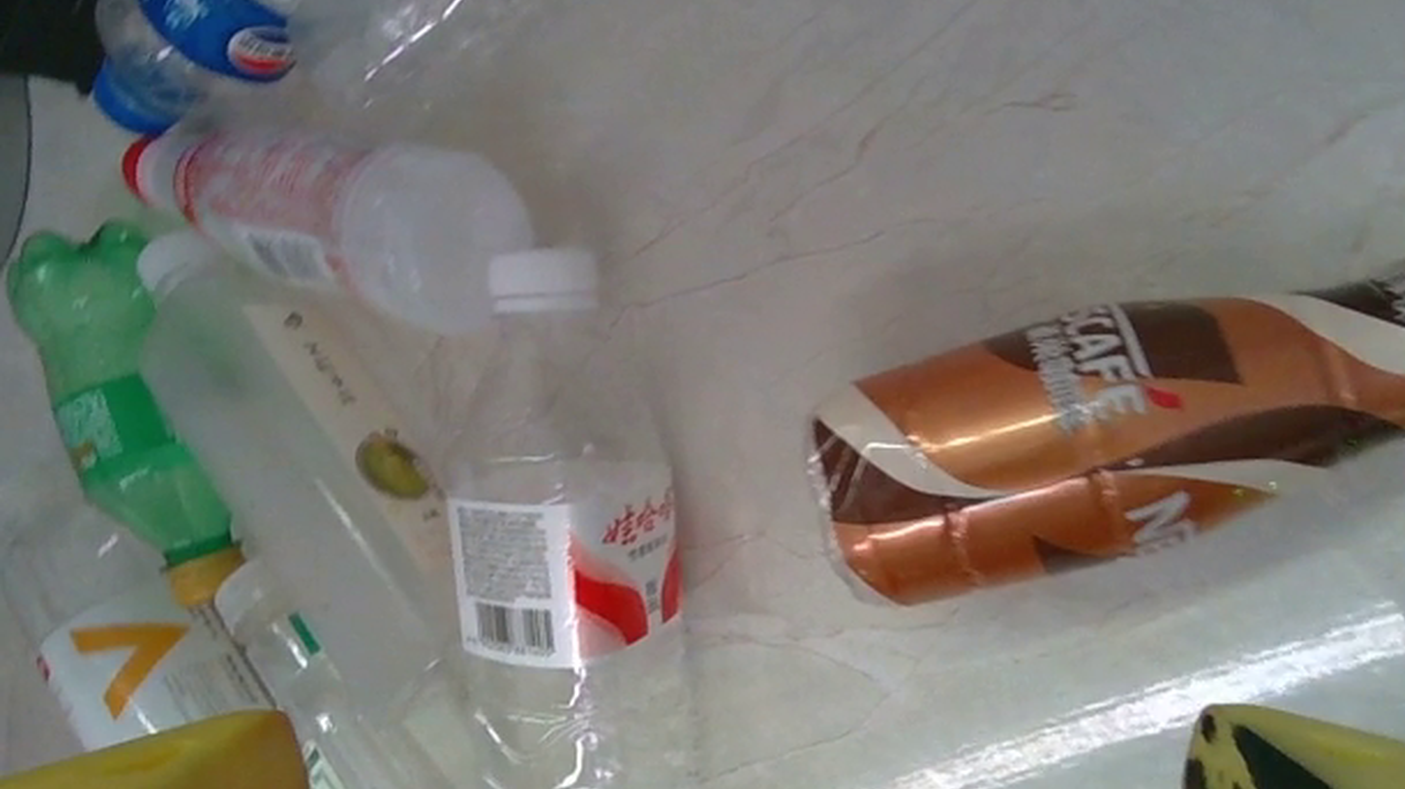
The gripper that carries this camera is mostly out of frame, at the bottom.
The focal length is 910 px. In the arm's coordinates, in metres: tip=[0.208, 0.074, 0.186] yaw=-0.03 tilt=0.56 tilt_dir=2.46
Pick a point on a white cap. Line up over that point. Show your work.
White cap: at (536, 277)
Spot straight below the gripper: (978, 513)
Error right in the image ≈ -0.131 m
Error up in the image ≈ 0.053 m
Image right, in the arm's axes = (cos(yaw), sin(yaw)) = (cos(-0.03), sin(-0.03)) = (1.000, -0.030)
Image up, in the arm's axes = (-sin(yaw), cos(yaw)) = (0.030, 1.000)
Move = error right × image right + error up × image up = -0.131 × (1.000, -0.030) + 0.053 × (0.030, 1.000) = (-0.129, 0.057) m
Goal = tip + move = (0.208, 0.074) + (-0.129, 0.057) = (0.079, 0.131) m
Distance to move = √((-0.129)² + 0.057²) = 0.141 m
Lined up before moving (within 0.02 m)? 0.141 ≥ 0.02, so no
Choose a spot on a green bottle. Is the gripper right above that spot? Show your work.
Green bottle: at (79, 301)
Spot straight below the gripper: (978, 513)
Error right in the image ≈ -0.354 m
Error up in the image ≈ 0.048 m
Image right, in the arm's axes = (cos(yaw), sin(yaw)) = (cos(-0.03), sin(-0.03)) = (1.000, -0.030)
Image up, in the arm's axes = (-sin(yaw), cos(yaw)) = (0.030, 1.000)
Move = error right × image right + error up × image up = -0.354 × (1.000, -0.030) + 0.048 × (0.030, 1.000) = (-0.353, 0.059) m
Goal = tip + move = (0.208, 0.074) + (-0.353, 0.059) = (-0.145, 0.133) m
Distance to move = √((-0.353)² + 0.059²) = 0.358 m
Lined up (within 0.02 m)? 0.358 ≥ 0.02, so no
